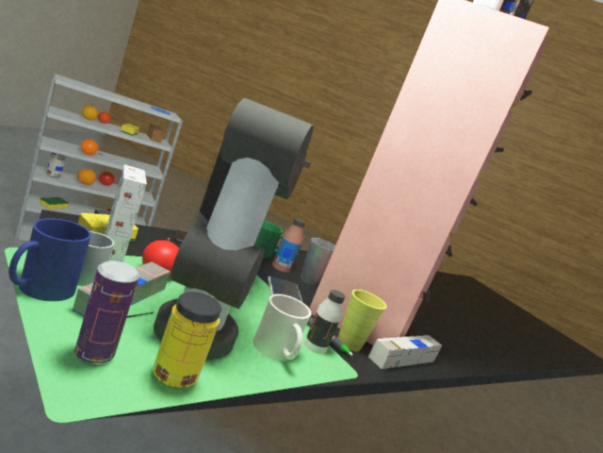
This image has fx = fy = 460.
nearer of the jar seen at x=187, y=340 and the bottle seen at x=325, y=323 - the jar
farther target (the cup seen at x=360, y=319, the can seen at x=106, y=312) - the cup
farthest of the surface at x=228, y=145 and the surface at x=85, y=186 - the surface at x=85, y=186
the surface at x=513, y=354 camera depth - 127.6 cm
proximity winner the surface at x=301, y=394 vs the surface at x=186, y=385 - the surface at x=186, y=385
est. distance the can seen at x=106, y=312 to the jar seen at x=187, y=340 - 10.8 cm
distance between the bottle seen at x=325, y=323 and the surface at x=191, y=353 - 30.5 cm
